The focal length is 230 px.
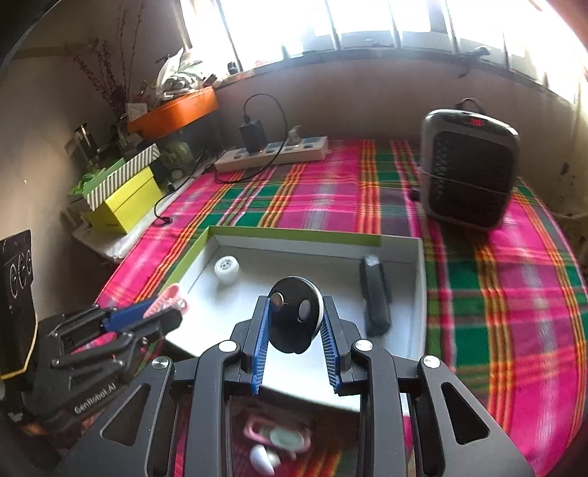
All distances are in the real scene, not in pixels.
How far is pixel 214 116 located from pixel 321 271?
1.946 feet

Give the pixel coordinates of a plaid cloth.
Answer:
(496,294)

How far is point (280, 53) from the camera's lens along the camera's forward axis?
429 millimetres

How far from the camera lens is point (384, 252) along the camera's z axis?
0.204m

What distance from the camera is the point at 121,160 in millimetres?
404

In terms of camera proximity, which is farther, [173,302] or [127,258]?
[127,258]

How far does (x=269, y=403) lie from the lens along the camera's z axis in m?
0.137

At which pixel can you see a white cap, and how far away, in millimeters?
(227, 269), 233 millimeters

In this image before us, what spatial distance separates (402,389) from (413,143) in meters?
0.501

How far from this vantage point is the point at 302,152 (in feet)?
1.359

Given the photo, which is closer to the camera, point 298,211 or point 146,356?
point 146,356

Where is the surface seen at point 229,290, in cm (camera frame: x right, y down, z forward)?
(-6.8, 4.7, 23.6)

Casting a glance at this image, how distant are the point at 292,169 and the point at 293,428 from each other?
40.1cm

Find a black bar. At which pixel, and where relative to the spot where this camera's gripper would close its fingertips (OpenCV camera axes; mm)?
(375, 297), offset (62, 3, 33)

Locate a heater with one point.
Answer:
(469, 184)

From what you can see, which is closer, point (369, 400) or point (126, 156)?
point (369, 400)

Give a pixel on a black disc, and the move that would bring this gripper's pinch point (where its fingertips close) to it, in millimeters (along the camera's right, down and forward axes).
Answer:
[294, 312], offset (0, -4, -20)

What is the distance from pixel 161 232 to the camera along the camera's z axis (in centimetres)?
36.7

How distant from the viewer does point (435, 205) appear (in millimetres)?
218

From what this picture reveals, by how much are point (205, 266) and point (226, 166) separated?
30.0cm

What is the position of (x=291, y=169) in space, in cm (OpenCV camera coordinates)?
(0.0, -14.5, 41.2)

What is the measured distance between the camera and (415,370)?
66 millimetres
